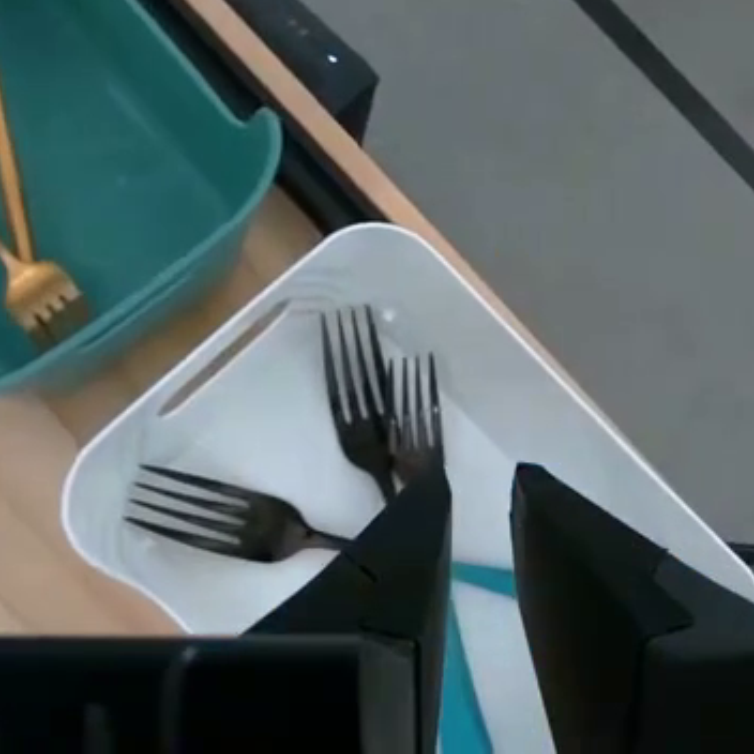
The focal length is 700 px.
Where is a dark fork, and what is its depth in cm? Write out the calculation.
Location: (356, 386)
Edges: (333, 410), (388, 400)
Apparent size = sqrt((388 - 333)^2 + (410 - 400)^2) = 56 px
Actual size ≈ 2.3 cm
Distance = focal length * actual size / apparent size = 700 * 2.3 / 56 = 28.7 cm
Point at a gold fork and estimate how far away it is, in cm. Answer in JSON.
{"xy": [48, 305], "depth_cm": 25.5}
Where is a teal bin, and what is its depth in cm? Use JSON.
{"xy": [148, 168], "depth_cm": 29.3}
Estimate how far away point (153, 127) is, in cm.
29.3
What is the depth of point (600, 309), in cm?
124.3
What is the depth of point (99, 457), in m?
0.201
